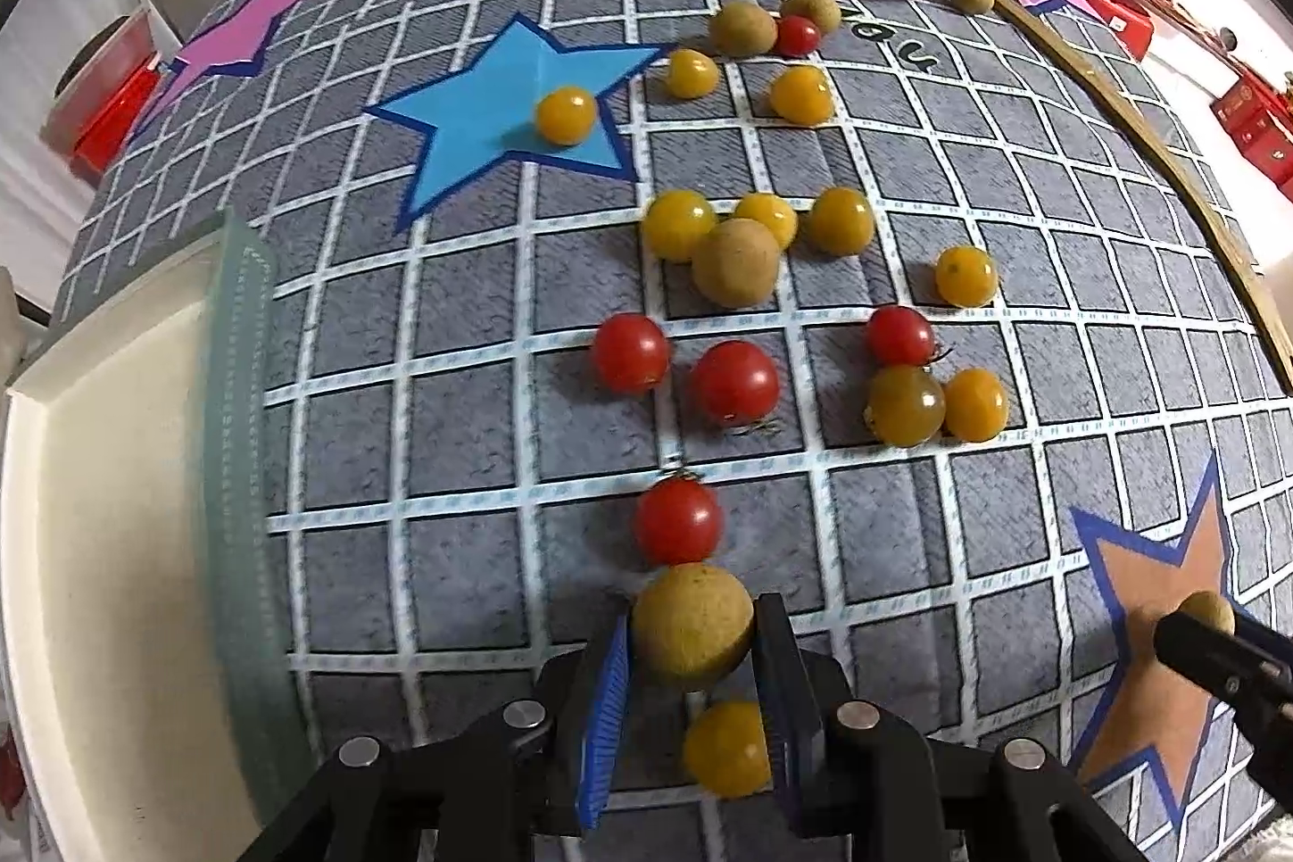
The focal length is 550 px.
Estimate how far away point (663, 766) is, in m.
0.130
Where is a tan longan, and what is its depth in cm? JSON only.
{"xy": [692, 624], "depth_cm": 10.7}
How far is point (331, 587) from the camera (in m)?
0.134
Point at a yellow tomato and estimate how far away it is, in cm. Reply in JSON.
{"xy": [728, 747], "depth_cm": 11.8}
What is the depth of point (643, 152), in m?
0.169
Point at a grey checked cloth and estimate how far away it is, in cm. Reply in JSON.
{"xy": [998, 154], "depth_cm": 18.0}
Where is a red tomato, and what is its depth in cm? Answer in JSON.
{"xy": [677, 519], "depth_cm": 12.9}
